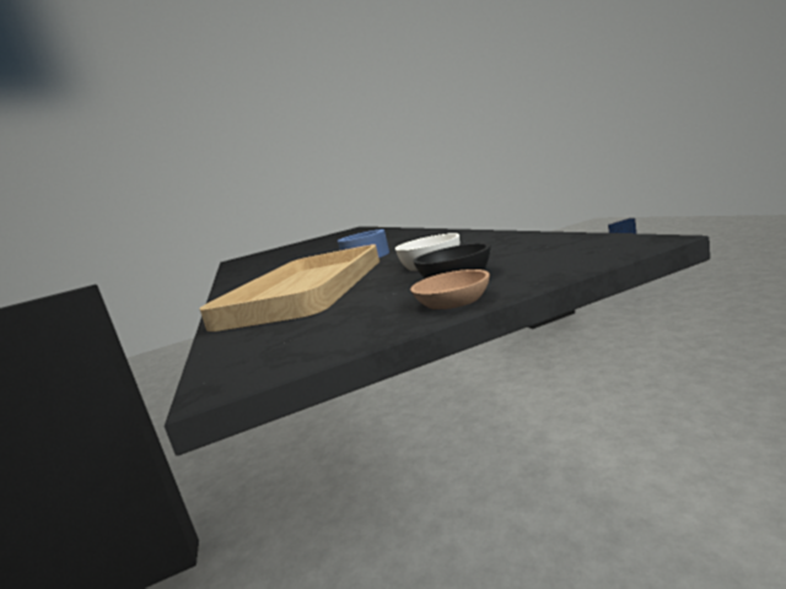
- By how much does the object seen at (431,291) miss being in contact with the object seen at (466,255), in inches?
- approximately 0.6 in
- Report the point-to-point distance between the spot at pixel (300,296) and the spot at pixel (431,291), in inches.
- approximately 6.6 in
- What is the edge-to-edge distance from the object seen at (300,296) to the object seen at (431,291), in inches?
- approximately 5.3 in
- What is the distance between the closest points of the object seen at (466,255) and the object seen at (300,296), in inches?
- approximately 4.5 in
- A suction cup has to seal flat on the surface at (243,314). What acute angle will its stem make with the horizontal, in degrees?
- approximately 0°
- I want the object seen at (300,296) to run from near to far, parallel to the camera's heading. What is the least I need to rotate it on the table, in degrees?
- approximately 15°
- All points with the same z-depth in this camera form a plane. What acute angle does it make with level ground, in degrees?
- approximately 76°
